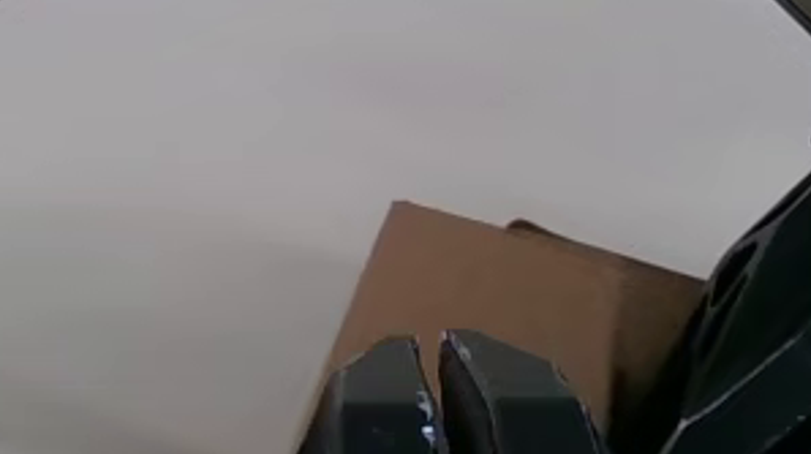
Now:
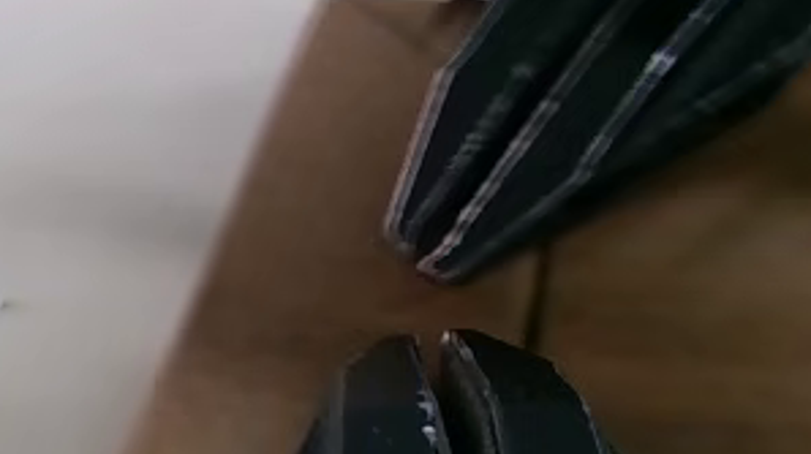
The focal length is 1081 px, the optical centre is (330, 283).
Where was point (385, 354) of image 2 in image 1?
on the gripper
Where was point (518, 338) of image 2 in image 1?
out of view
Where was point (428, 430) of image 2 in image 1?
on the gripper
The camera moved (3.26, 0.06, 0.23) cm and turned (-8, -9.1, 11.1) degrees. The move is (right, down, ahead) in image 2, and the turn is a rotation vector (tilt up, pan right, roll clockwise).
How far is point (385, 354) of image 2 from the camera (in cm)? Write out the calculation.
Match in image 1: it moves with the camera, so can't triangulate
Depth ~ 8.9 cm
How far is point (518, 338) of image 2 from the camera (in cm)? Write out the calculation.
Match in image 1: out of view, so can't triangulate
Depth ~ 10.2 cm
